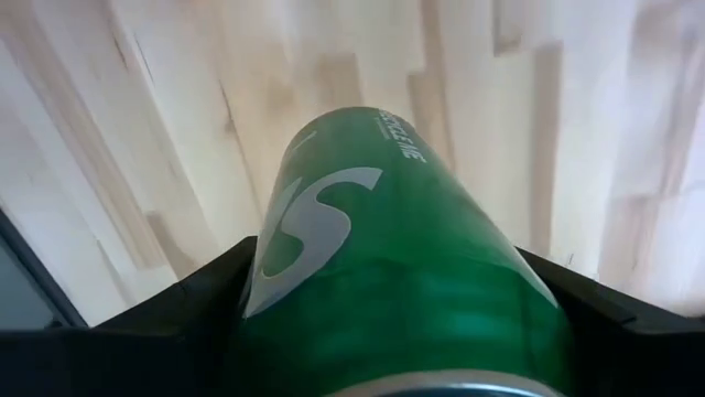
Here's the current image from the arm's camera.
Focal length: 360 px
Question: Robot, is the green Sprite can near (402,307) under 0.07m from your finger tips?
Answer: yep

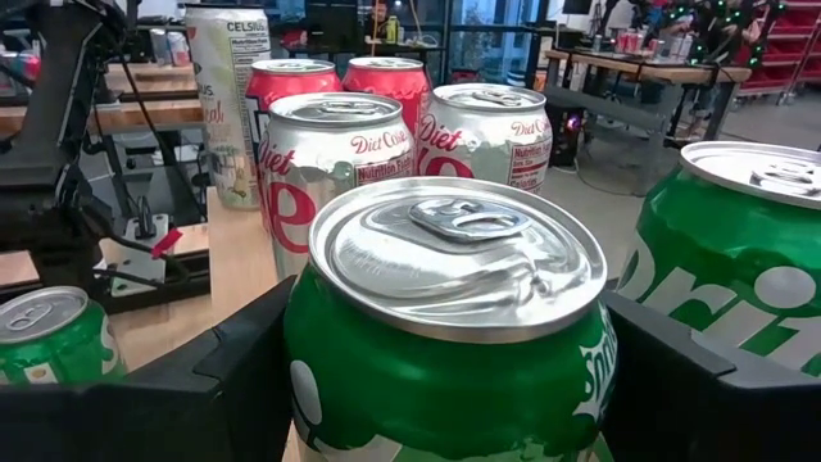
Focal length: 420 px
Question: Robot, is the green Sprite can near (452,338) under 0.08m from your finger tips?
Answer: yep

